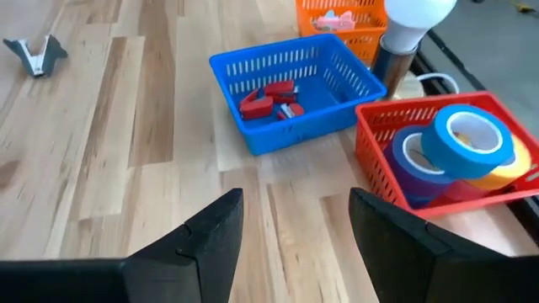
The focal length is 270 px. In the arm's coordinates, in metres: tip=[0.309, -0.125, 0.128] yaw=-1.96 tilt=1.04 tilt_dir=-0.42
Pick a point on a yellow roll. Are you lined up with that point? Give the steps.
Yellow roll: pixel (508, 172)
Spot straight below the gripper: (279, 283)
Error right in the picture: about 0.190 m
Error up in the picture: about 0.076 m
Picture right, in the arm's axes = (cos(yaw), sin(yaw)) = (cos(-1.96), sin(-1.96)) = (-0.379, -0.925)
Picture up, in the arm's axes = (-sin(yaw), cos(yaw)) = (0.925, -0.379)
Move = error right * picture right + error up * picture up = 0.190 * (-0.379, -0.925) + 0.076 * (0.925, -0.379) = (-0.002, -0.205) m
Target = tip + move = (0.309, -0.125) + (-0.002, -0.205) = (0.307, -0.330) m
Distance to move = sqrt((-0.002)^2 + (-0.205)^2) = 0.205 m
Lined up (within 0.02 m)? 0.205 >= 0.02, so no
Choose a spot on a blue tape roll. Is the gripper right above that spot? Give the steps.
Blue tape roll: pixel (466, 161)
Spot straight below the gripper: (279, 283)
Error right in the picture: about 0.138 m
Error up in the picture: about 0.070 m
Picture right, in the arm's axes = (cos(yaw), sin(yaw)) = (cos(-1.96), sin(-1.96)) = (-0.379, -0.925)
Picture up, in the arm's axes = (-sin(yaw), cos(yaw)) = (0.925, -0.379)
Move = error right * picture right + error up * picture up = 0.138 * (-0.379, -0.925) + 0.070 * (0.925, -0.379) = (0.012, -0.154) m
Target = tip + move = (0.309, -0.125) + (0.012, -0.154) = (0.321, -0.279) m
Distance to move = sqrt(0.012^2 + (-0.154)^2) = 0.154 m
Lined up (within 0.02 m)? 0.154 >= 0.02, so no
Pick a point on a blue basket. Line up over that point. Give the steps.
Blue basket: pixel (313, 60)
Spot straight below the gripper: (279, 283)
Error right in the picture: about 0.043 m
Error up in the picture: about 0.249 m
Picture right, in the arm's axes = (cos(yaw), sin(yaw)) = (cos(-1.96), sin(-1.96)) = (-0.379, -0.925)
Picture up, in the arm's axes = (-sin(yaw), cos(yaw)) = (0.925, -0.379)
Move = error right * picture right + error up * picture up = 0.043 * (-0.379, -0.925) + 0.249 * (0.925, -0.379) = (0.214, -0.134) m
Target = tip + move = (0.309, -0.125) + (0.214, -0.134) = (0.523, -0.259) m
Distance to move = sqrt(0.214^2 + (-0.134)^2) = 0.252 m
Lined up before moving (within 0.02 m)? 0.252 >= 0.02, so no
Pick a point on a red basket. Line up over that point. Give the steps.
Red basket: pixel (384, 117)
Spot straight below the gripper: (279, 283)
Error right in the picture: about 0.103 m
Error up in the picture: about 0.144 m
Picture right, in the arm's axes = (cos(yaw), sin(yaw)) = (cos(-1.96), sin(-1.96)) = (-0.379, -0.925)
Picture up, in the arm's axes = (-sin(yaw), cos(yaw)) = (0.925, -0.379)
Move = error right * picture right + error up * picture up = 0.103 * (-0.379, -0.925) + 0.144 * (0.925, -0.379) = (0.094, -0.150) m
Target = tip + move = (0.309, -0.125) + (0.094, -0.150) = (0.403, -0.275) m
Distance to move = sqrt(0.094^2 + (-0.150)^2) = 0.177 m
Lined up before moving (within 0.02 m)? 0.177 >= 0.02, so no
